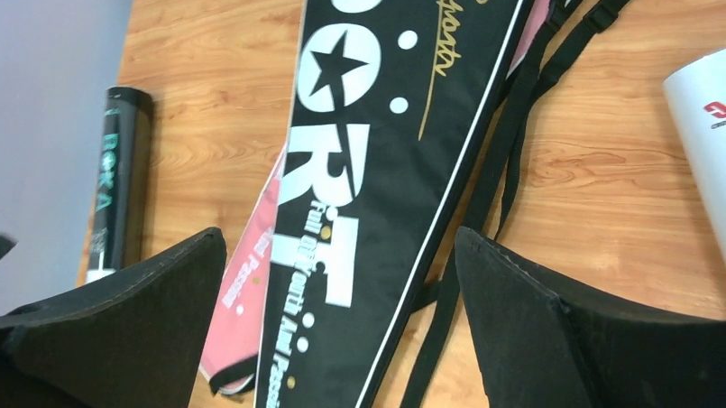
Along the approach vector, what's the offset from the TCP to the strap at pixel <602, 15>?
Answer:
238mm in the pointing direction.
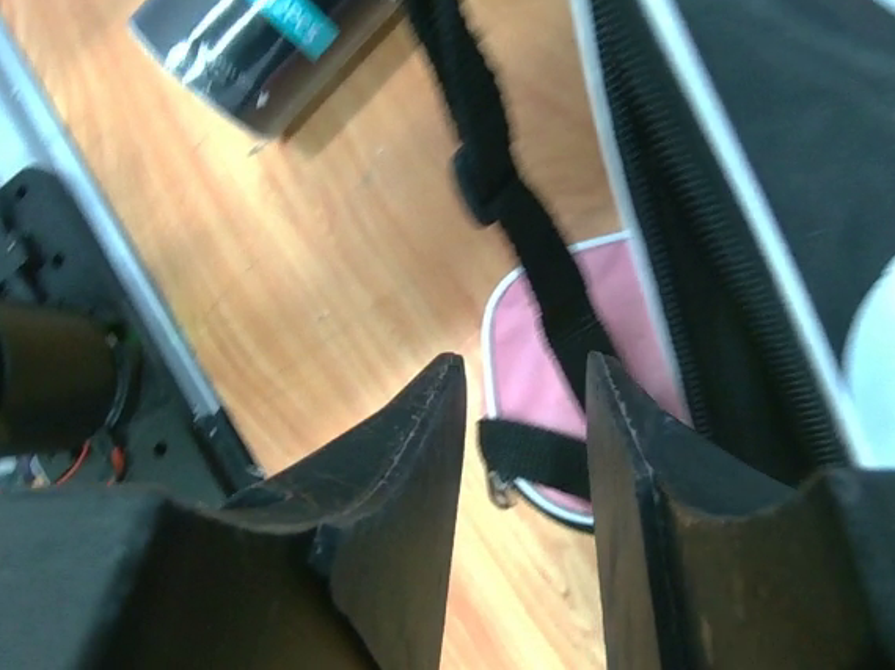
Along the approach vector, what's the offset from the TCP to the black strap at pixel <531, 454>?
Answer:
22mm in the pointing direction.
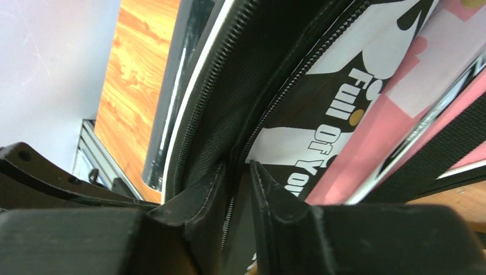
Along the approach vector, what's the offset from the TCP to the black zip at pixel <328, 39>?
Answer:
19mm in the pointing direction.
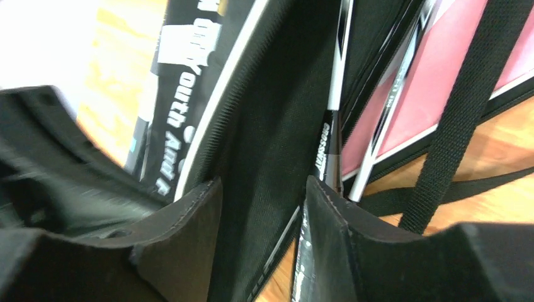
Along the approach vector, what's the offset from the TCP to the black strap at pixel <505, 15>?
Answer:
61mm in the pointing direction.
